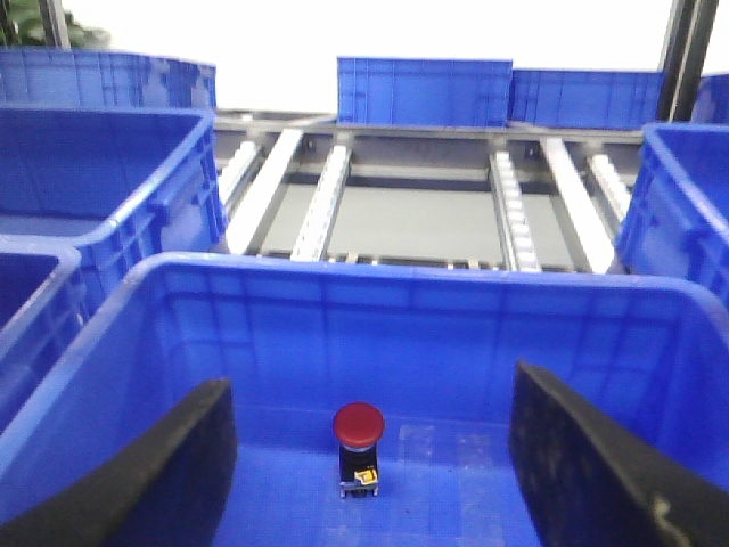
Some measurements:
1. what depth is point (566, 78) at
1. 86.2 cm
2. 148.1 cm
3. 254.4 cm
2
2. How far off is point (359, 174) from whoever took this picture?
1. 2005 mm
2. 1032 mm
2
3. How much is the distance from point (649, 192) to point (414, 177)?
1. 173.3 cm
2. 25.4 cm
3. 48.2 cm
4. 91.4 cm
3
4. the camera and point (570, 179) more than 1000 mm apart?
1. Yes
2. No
2
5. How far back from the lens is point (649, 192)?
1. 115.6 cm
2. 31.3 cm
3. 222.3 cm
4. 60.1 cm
4
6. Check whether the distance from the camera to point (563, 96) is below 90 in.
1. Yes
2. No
1
